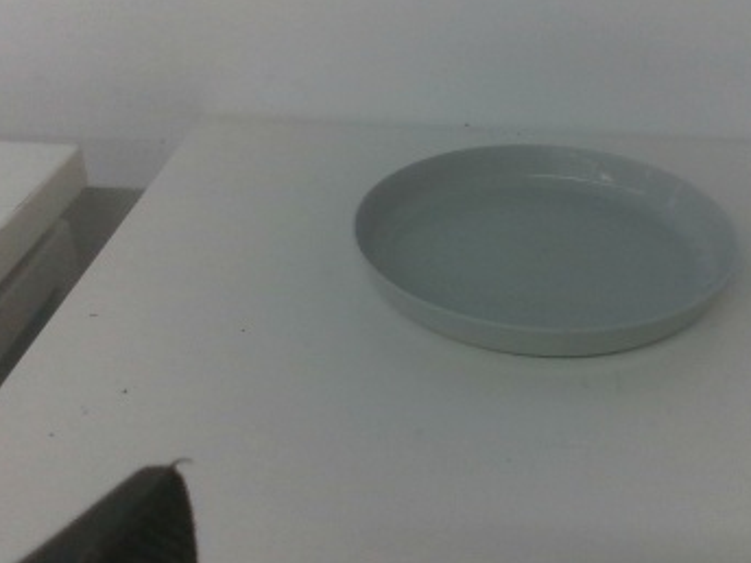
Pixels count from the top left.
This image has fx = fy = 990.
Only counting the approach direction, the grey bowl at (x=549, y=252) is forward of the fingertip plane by 35.3 cm.
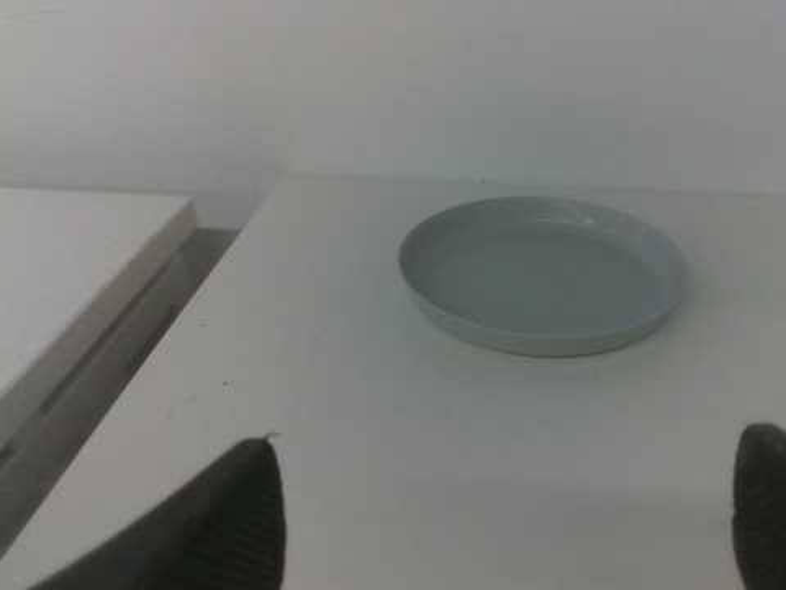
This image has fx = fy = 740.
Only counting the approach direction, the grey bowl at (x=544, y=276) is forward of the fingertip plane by 35.4 cm.
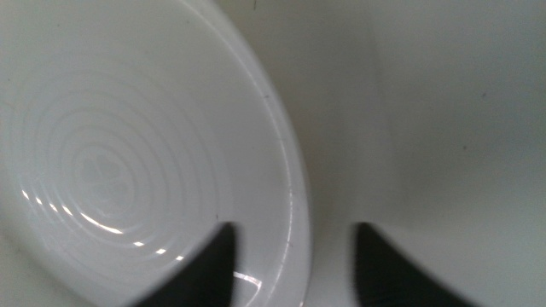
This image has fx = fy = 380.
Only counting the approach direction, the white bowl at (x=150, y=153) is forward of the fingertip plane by 3.3 cm.
